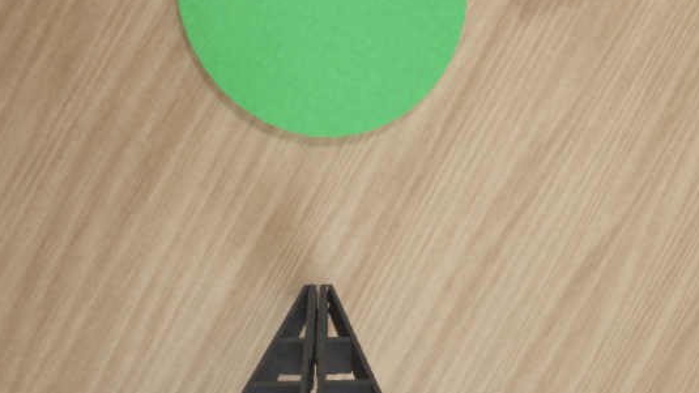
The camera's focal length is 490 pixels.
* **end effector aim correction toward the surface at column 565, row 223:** Right: 3.8 inches / up: 0.1 inches.
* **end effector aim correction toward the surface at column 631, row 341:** Right: 5.4 inches / down: 2.2 inches.
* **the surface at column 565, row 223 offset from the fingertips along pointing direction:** 1.4 inches.
